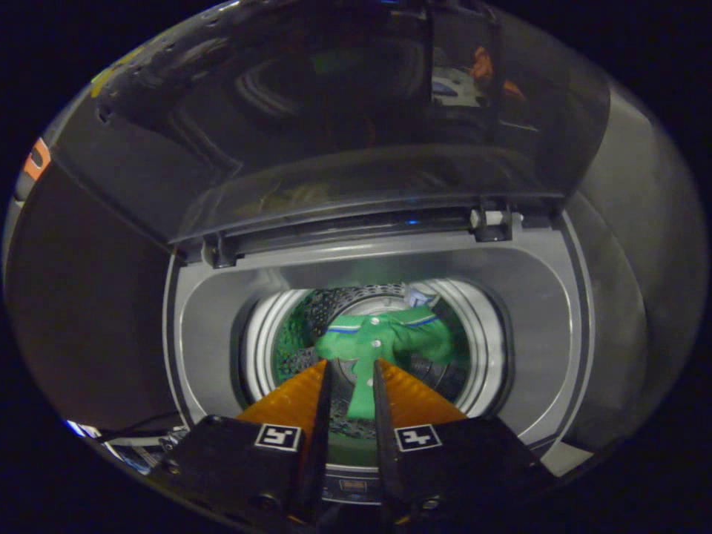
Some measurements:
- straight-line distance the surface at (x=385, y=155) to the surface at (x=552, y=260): 13.4 cm
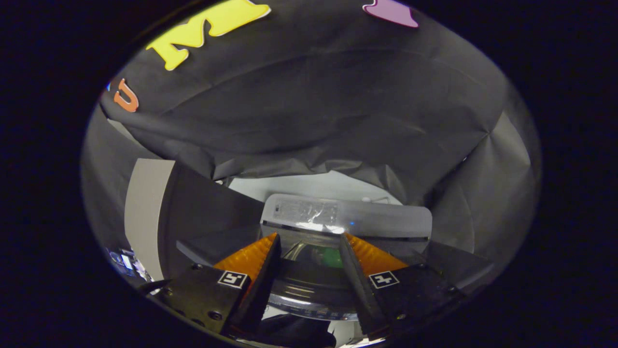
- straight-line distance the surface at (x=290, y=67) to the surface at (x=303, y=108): 21.6 cm
